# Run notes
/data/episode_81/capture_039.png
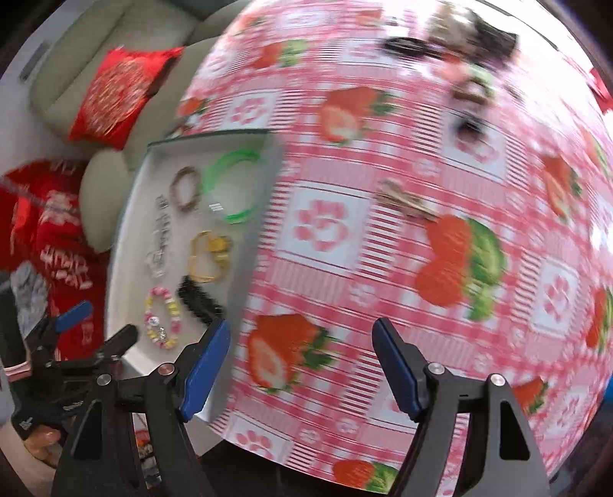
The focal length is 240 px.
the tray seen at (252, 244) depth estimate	0.201 m
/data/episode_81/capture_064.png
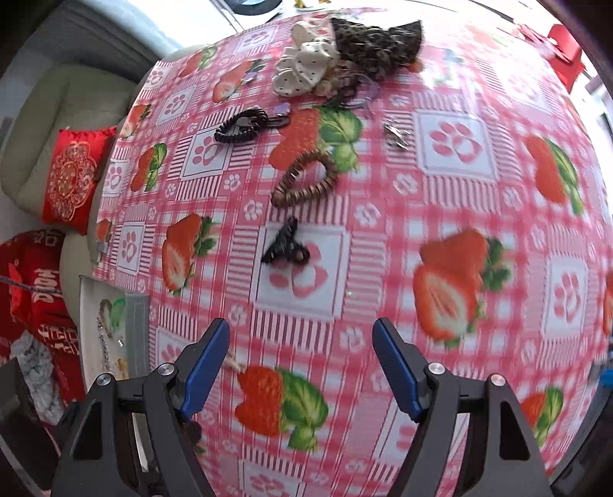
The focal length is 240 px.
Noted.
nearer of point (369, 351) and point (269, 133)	point (369, 351)
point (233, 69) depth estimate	0.252 m
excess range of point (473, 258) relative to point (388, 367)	0.053 m
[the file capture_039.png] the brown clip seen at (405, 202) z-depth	0.177 m
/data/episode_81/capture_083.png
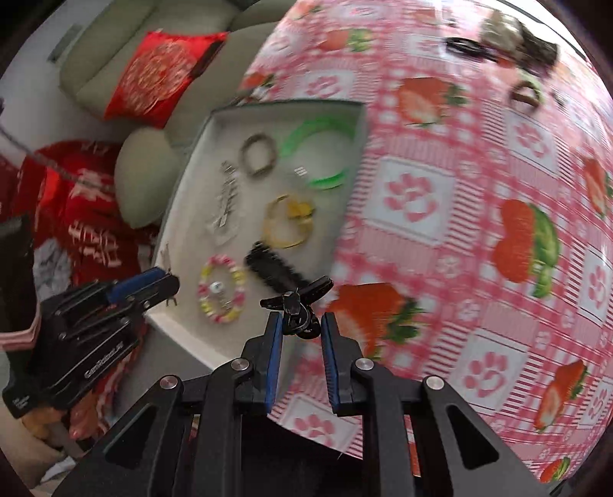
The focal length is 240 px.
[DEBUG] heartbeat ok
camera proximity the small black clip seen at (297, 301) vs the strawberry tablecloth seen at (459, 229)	the small black clip
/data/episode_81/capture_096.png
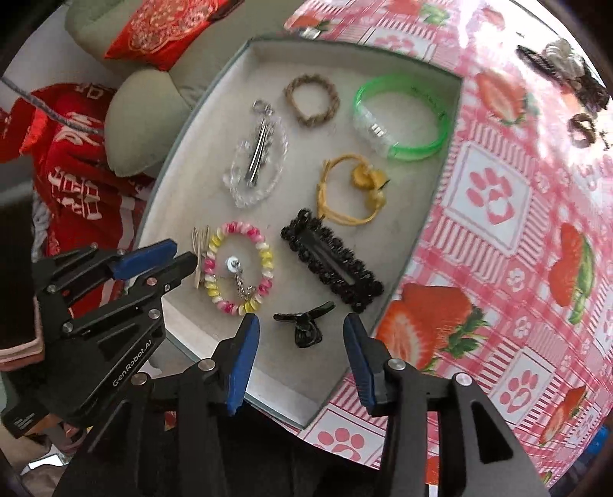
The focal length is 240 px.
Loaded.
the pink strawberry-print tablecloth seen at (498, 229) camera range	0.130 m
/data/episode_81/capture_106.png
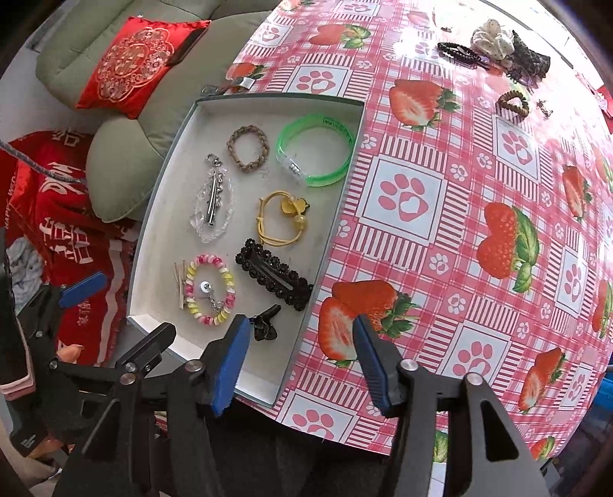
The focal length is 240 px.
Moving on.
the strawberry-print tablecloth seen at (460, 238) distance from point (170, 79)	0.746 m
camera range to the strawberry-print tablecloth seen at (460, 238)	0.180 m
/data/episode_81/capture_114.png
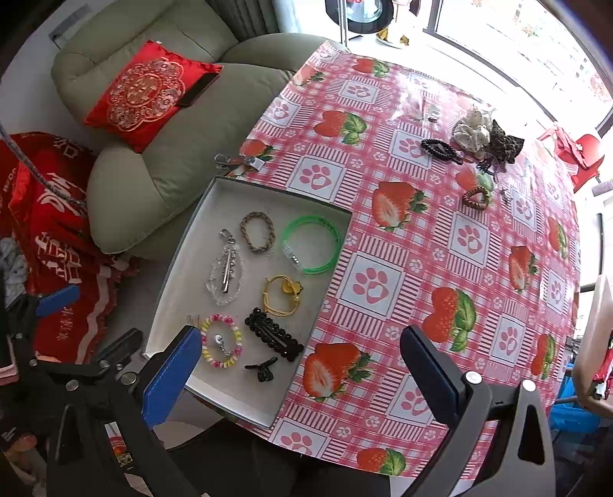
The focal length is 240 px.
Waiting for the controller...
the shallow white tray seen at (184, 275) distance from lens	0.318 m
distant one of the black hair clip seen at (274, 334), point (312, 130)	point (312, 130)
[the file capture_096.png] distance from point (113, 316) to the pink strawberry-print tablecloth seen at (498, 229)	0.256 m
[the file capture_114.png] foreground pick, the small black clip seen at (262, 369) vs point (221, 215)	the small black clip seen at (262, 369)
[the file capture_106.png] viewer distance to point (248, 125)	0.228 m
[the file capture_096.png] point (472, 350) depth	0.135 m
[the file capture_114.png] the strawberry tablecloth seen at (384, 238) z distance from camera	0.305 m
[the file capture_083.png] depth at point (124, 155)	0.565 m
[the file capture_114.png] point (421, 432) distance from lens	0.233 m
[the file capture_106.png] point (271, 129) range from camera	0.227 m
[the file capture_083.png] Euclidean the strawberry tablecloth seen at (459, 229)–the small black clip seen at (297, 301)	0.151 m
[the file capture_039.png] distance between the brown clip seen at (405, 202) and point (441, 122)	0.104 m
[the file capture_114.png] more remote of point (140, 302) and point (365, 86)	point (140, 302)
